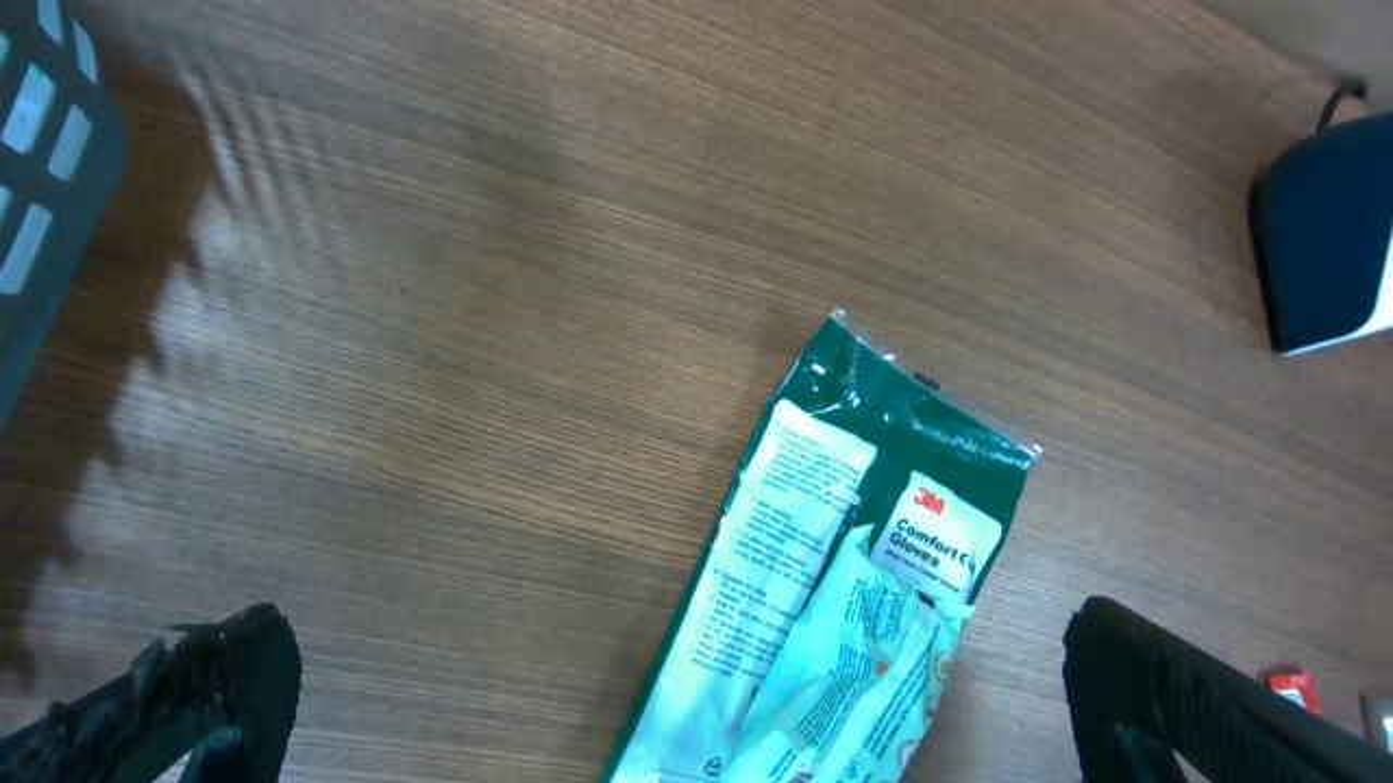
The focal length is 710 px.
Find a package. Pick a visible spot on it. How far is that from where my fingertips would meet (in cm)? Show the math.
Where the fingertips would meet: at (690, 643), depth ≈ 9.5 cm
Package: at (873, 460), depth ≈ 31.3 cm
Forward = object depth − fingertip depth = 31.3 − 9.5 = 21.8 cm
Right of the fingertips ≈ 7.9 cm
Down from the fingertips ≈ -0.4 cm
Distance = √(forward² + right² + down²) = √(21.8² + 7.9² + (-0.4)²) = 23.2 cm
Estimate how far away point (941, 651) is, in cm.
29.7
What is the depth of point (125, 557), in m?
0.245
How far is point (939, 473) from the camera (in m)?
0.322
